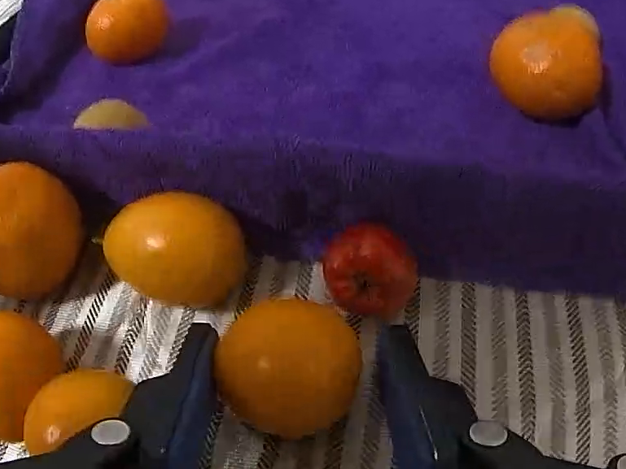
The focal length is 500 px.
<question>Give your best guess for how wide the orange near (287, 366) is.
(A) 0.6 in
(B) 1.2 in
(C) 0.2 in
(D) 0.3 in</question>
<answer>B</answer>
<question>What is the true 3D distance from the purple towel near (371, 41) to the small red fruit near (369, 268)?
(A) 9.8 in
(B) 5.1 in</question>
<answer>B</answer>
<question>From where this photo was taken, how far away is the small red fruit near (369, 268)?
(A) 10.4 in
(B) 4.8 in
(C) 2.2 in</question>
<answer>B</answer>
